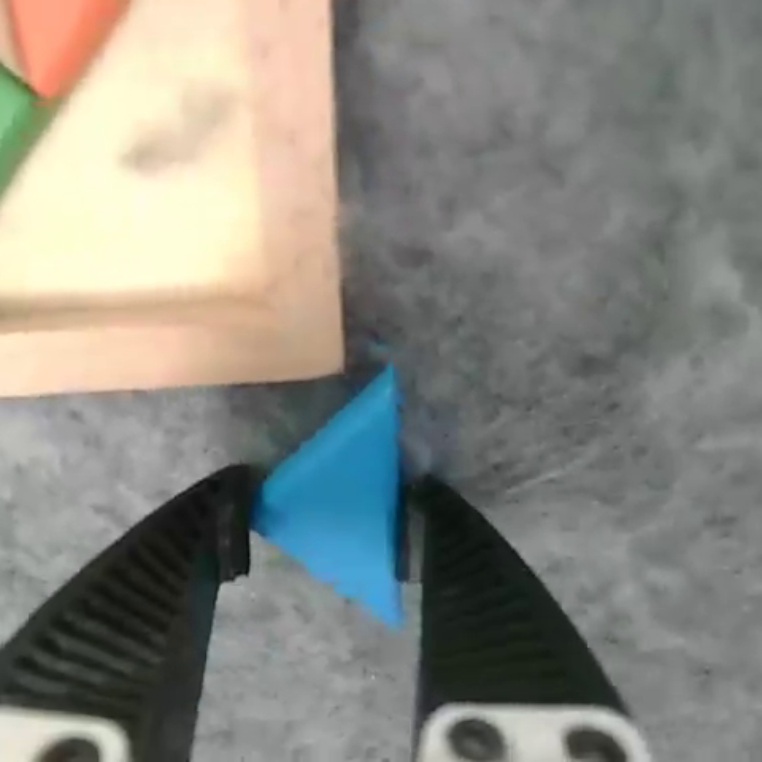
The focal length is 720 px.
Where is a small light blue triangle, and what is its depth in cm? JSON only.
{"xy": [342, 477], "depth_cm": 12.0}
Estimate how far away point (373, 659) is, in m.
0.141
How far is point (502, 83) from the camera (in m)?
0.094
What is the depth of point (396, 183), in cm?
10.1
